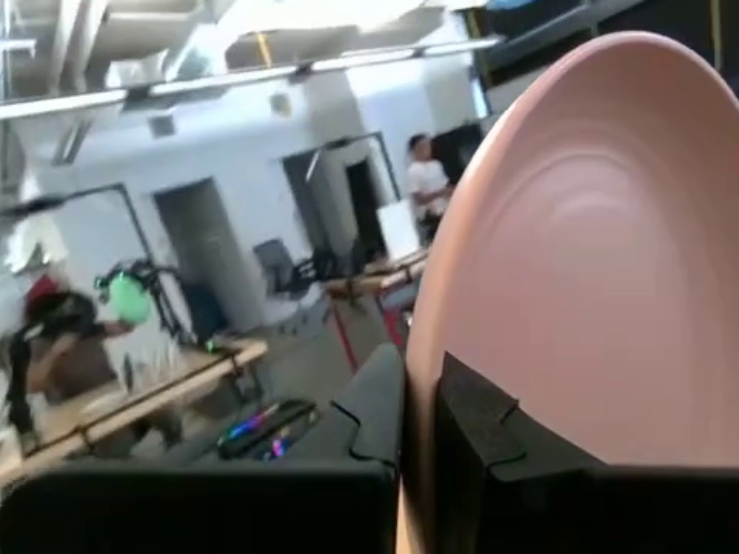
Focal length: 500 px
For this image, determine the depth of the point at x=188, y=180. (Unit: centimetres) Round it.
464
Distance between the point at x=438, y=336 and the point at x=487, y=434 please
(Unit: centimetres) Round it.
3
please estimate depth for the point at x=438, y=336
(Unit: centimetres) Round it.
9
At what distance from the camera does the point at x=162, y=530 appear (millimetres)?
35
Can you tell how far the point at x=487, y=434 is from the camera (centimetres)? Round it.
7
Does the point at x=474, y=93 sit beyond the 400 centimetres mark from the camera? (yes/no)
yes
